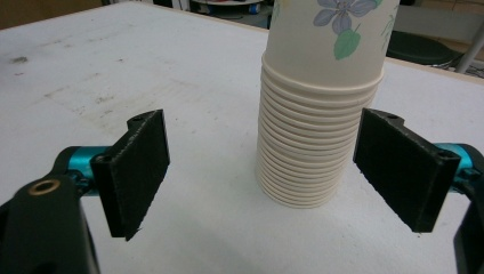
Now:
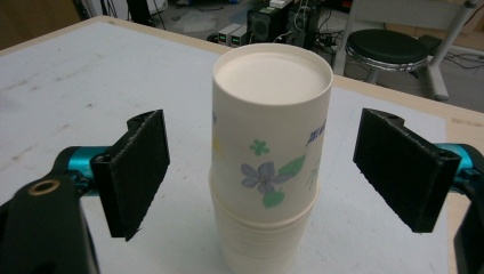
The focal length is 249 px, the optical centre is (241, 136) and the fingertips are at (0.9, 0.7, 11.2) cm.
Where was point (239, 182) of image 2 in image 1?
[310, 21]
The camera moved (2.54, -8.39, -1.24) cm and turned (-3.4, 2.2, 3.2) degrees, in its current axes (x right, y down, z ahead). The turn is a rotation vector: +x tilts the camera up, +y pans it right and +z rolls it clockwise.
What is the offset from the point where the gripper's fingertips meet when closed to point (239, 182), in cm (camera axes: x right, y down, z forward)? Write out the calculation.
In image 1: (310, 21)
Lens distortion: small
With the camera's turn undone = (310, 21) rotated by (3.4, -2.2, -3.2) degrees = (295, 0)
Shift in y = 0 − 182 = -182 px
Pixels from centre = 0 − 136 = -136 px
Depth = (focal length × move down − pixels from centre × move ahead) ÷ shift = (249 × (-8.39) − (-136) × (-1.24)) ÷ (-182) = (-2089.11 − 168.64) ÷ (-182) = -2257.75 ÷ (-182) = 12.4 cm
Right of the camera = (x − centre x) × depth ÷ focal length = (239 − 241) × 12.4 ÷ 249 = -0.1 cm
Down from the camera = (y − centre y) × depth ÷ focal length = (182 − 136) × 12.4 ÷ 249 = 2.3 cm
Offset = (right, down, depth) − fingertips = (-0.1, 2.3, 12.4) − (0.9, 0.7, 11.2) = (-1.0, 1.6, 1.2) cm
Between the fingers? no
